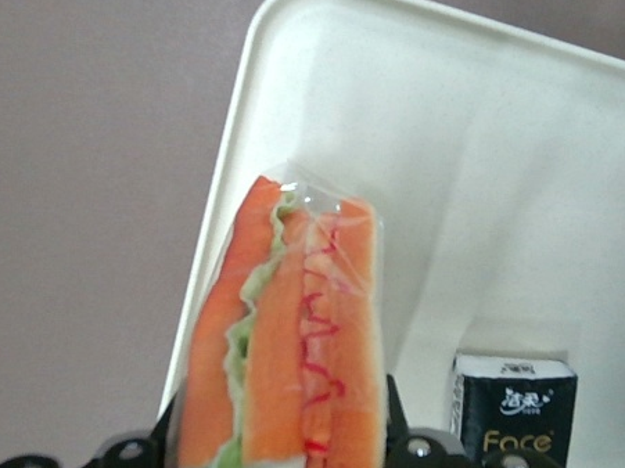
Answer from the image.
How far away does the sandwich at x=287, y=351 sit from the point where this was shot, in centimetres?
~12.1 cm
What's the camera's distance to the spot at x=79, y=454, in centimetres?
~29.2 cm
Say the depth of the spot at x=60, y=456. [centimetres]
~29.3 cm
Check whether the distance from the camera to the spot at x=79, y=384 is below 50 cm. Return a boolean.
true
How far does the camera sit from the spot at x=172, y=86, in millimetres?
~237 mm
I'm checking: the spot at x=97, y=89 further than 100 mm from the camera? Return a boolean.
true
